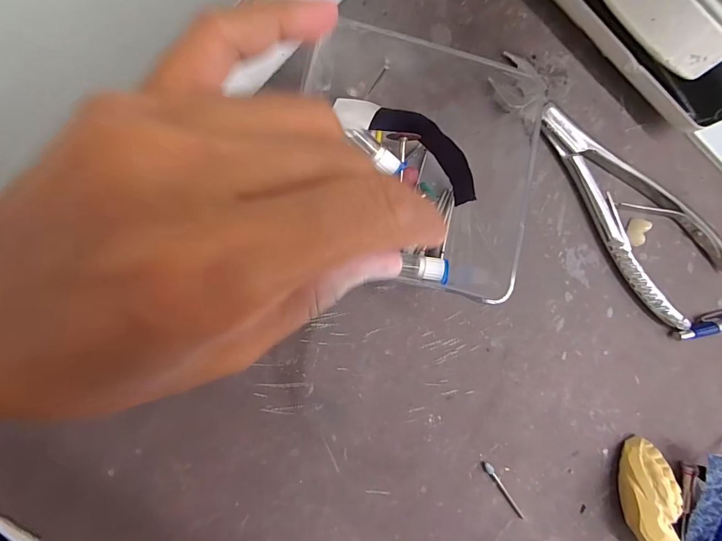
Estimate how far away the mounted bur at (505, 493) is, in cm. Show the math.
Opposite edges: (482, 461), (524, 518)
Real size ≈ 4.2 cm
Apparent size = √((524 - 482)² + (518 - 461)²) = 71 px
Focal length ≈ 360 px
Depth = focal length × real size / apparent size = 360 × 4.2 / 71 = 21.3 cm
